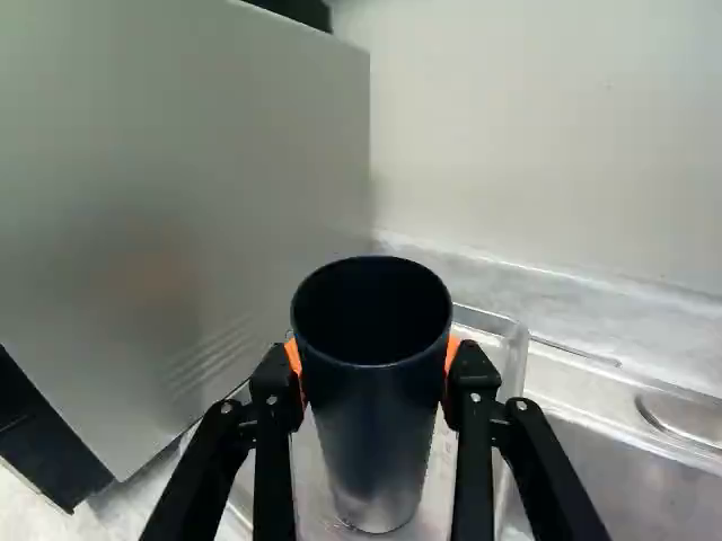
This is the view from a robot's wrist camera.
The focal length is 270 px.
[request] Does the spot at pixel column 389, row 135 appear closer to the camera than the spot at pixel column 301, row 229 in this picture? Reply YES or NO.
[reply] NO
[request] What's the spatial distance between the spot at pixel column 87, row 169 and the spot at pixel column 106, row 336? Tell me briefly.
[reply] I'd say 0.094 m.
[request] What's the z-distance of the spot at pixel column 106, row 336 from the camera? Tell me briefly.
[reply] 0.158 m or so.
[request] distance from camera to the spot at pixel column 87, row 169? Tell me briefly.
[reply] The spot at pixel column 87, row 169 sits about 0.132 m away.
